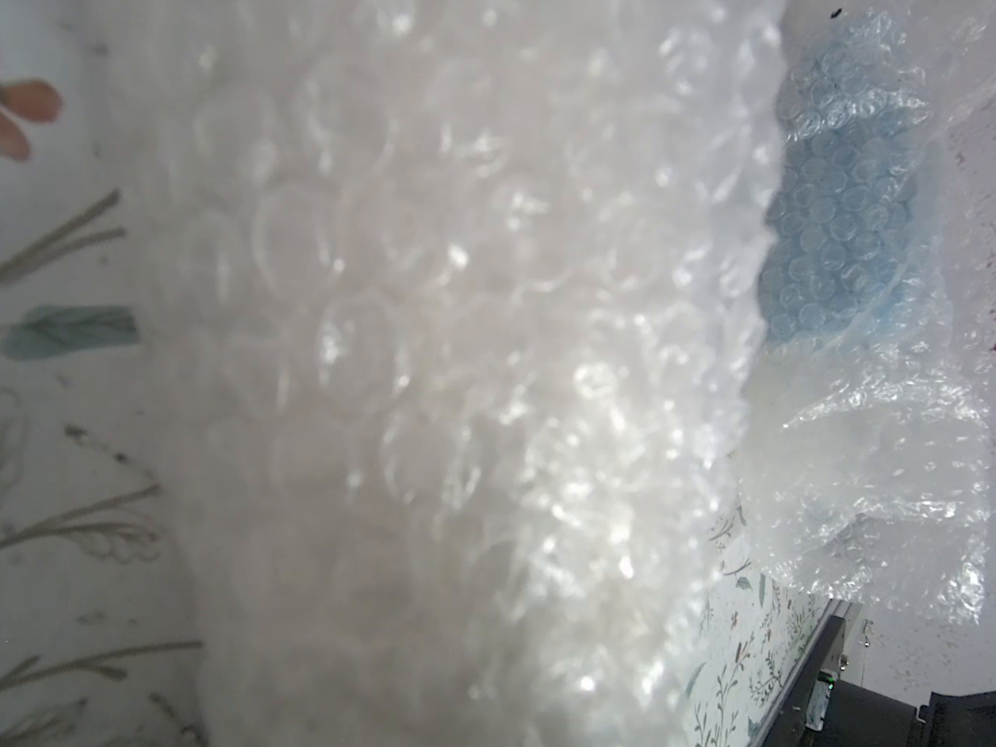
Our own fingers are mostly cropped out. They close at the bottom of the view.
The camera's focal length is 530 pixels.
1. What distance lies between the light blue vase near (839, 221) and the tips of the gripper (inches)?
9.3in in a straight line.
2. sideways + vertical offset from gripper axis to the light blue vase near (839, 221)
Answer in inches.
The gripper should go 6.1in to the right and 2.6in up.
